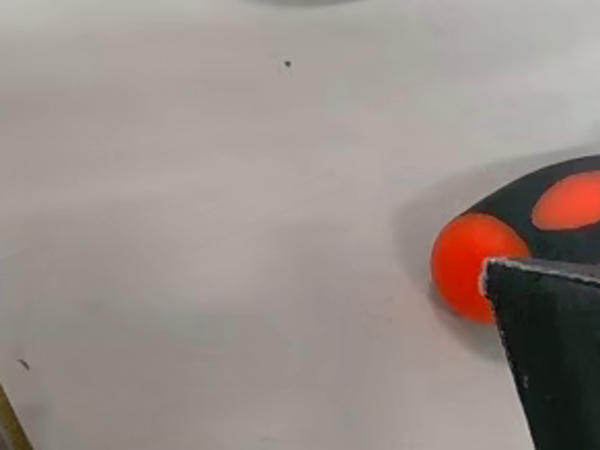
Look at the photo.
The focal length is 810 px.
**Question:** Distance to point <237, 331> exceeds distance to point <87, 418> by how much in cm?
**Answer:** 2.0 centimeters

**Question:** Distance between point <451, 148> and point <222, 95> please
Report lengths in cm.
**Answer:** 5.4 centimeters

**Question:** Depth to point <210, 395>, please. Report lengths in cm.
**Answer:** 13.3 centimeters

